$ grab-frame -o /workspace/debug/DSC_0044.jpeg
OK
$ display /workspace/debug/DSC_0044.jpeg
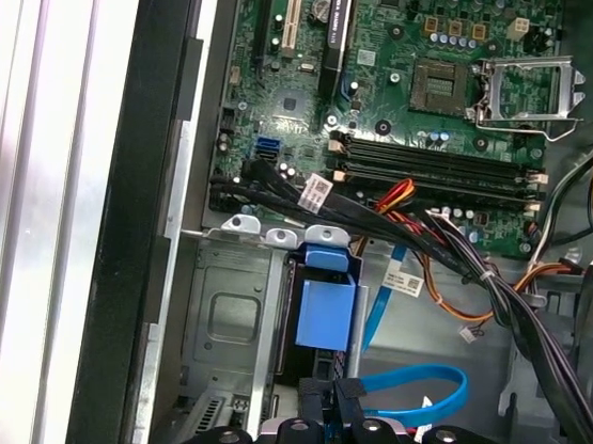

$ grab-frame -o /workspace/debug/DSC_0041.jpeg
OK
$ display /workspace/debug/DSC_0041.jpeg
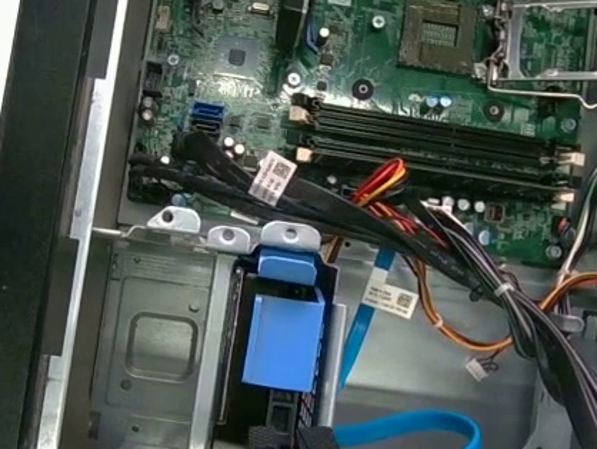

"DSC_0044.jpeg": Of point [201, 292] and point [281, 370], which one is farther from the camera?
point [201, 292]
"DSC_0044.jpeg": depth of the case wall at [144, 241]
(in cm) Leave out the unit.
15.1
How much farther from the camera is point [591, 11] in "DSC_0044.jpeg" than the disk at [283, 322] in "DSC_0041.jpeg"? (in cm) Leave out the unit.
14.0
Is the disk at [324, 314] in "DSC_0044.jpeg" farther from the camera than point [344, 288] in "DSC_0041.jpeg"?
no
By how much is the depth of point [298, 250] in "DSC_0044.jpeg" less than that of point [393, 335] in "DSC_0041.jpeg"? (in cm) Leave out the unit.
15.5
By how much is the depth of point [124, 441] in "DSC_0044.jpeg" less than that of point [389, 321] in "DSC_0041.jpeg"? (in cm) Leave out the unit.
17.9
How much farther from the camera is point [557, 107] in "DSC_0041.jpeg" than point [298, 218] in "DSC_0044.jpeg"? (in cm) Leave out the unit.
7.9
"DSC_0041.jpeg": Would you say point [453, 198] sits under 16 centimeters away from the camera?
no
